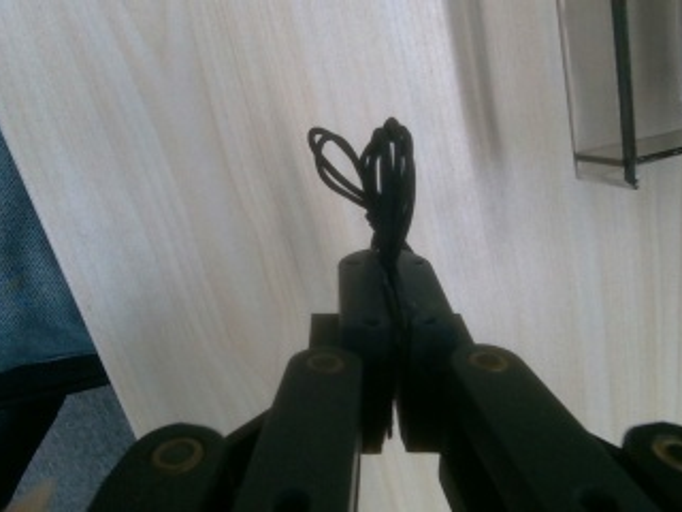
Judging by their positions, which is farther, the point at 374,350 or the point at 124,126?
the point at 124,126

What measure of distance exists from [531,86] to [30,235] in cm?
21.1

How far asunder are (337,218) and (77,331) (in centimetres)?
15.2

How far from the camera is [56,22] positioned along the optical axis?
151mm

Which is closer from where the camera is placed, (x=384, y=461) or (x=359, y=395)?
(x=359, y=395)

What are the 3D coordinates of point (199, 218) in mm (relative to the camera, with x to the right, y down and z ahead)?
(-53, -14, 171)

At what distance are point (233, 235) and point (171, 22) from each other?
0.075 m

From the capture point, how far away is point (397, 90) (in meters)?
0.164

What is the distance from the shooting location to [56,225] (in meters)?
0.168

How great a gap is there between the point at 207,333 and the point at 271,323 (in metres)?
0.026

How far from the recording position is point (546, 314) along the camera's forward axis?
19.3cm

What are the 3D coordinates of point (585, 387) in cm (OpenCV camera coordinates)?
(10.8, 5.8, 20.4)

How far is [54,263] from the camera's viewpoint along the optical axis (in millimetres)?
202

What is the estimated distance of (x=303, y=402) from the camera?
2.54 inches

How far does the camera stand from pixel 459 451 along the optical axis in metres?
0.071

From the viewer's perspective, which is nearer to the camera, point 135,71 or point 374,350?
point 374,350

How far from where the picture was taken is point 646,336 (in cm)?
19.8

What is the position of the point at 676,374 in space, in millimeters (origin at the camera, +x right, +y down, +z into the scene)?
(149, 53, 205)

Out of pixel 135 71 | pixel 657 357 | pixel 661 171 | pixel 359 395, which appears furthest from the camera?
pixel 657 357

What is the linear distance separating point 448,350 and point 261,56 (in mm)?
124

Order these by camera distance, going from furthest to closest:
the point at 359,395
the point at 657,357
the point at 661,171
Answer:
1. the point at 657,357
2. the point at 661,171
3. the point at 359,395

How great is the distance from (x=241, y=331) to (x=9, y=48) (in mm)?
126

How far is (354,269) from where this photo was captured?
0.334ft
